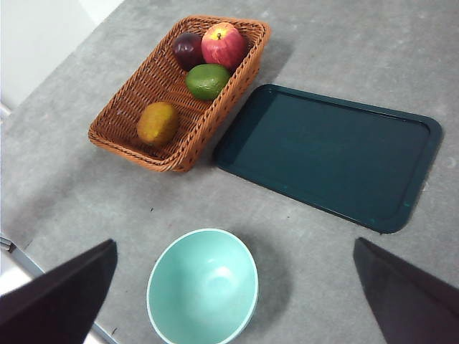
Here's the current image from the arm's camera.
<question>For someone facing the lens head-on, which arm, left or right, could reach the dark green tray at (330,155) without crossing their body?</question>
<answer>Left.</answer>
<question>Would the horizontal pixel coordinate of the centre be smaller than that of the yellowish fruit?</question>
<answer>No.</answer>
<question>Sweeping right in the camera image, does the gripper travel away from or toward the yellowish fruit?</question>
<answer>Away from.</answer>
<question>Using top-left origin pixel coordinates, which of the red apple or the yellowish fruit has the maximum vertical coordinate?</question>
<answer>The yellowish fruit.</answer>
